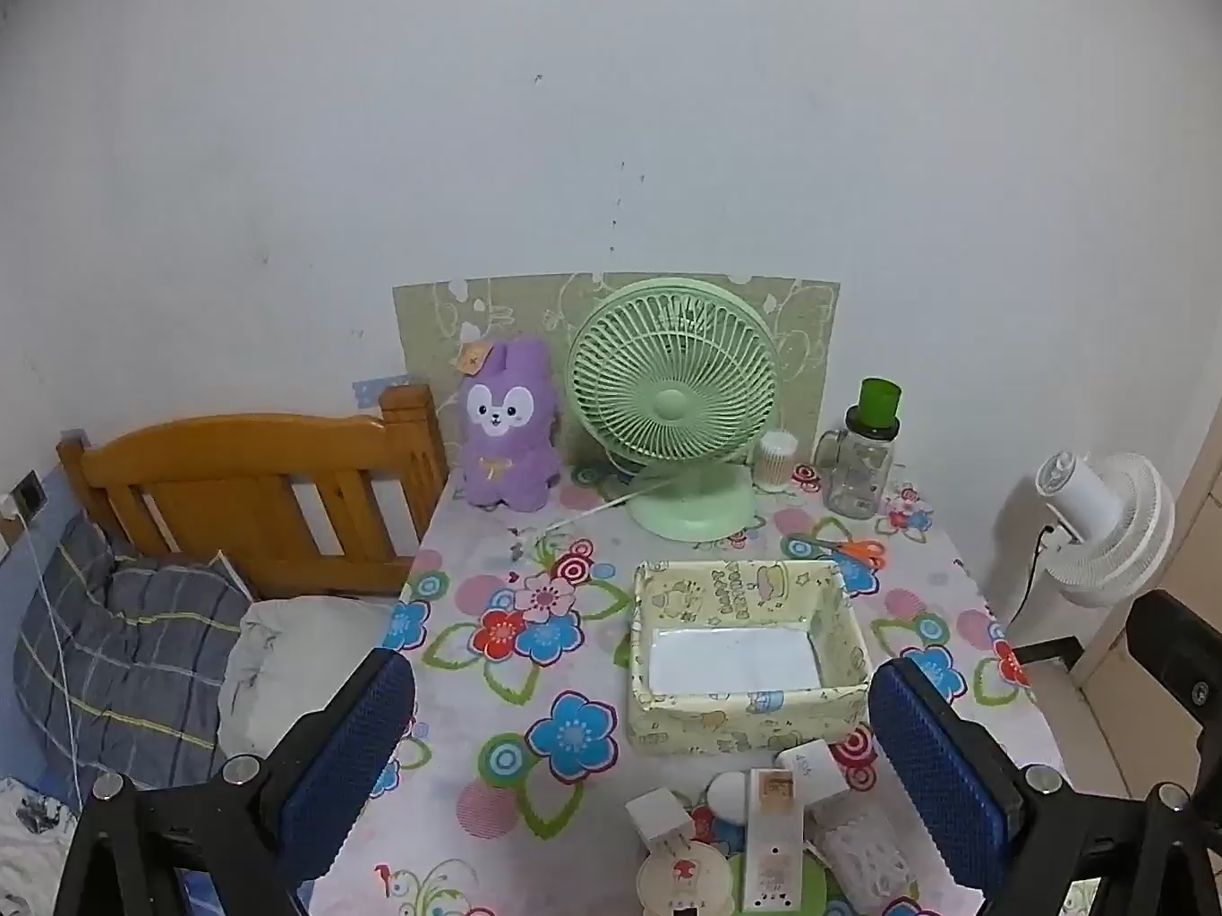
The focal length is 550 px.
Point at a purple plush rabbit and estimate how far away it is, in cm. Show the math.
Position in the image: (511, 431)
Edges: (503, 339), (512, 509)
Size in the image = √((512 - 503)² + (509 - 339)²) = 170 px
Physical size ≈ 22.3 cm
Distance = focal length · physical size / size in the image = 550 · 22.3 / 170 = 72.1 cm
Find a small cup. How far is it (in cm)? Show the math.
Position in the image: (777, 462)
Edges: (772, 493), (775, 430)
Size in the image = √((775 - 772)² + (493 - 430)²) = 63 px
Physical size ≈ 8.8 cm
Distance = focal length · physical size / size in the image = 550 · 8.8 / 63 = 76.8 cm
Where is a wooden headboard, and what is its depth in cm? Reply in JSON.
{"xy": [274, 489], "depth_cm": 78.3}
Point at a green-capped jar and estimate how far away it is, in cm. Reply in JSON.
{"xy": [865, 453], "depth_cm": 64.9}
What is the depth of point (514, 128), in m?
0.53
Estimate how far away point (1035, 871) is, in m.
0.04
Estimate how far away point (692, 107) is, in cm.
52.1
